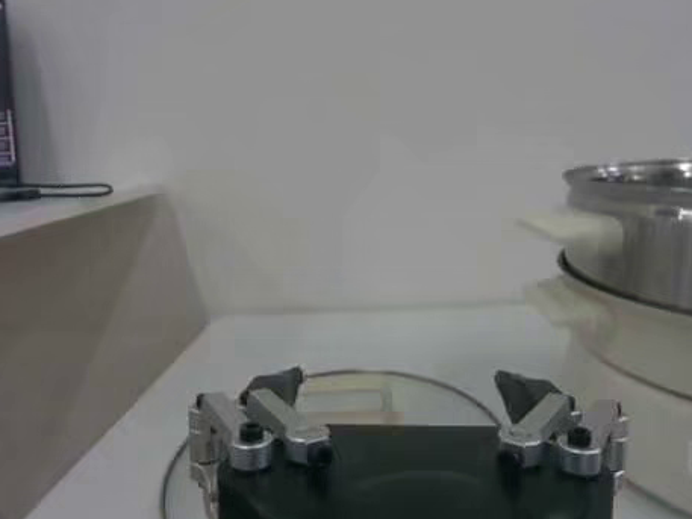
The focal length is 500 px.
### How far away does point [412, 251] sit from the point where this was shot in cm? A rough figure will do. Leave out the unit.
73

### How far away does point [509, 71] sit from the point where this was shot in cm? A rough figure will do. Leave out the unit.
67

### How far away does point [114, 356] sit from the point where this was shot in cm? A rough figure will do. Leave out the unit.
80

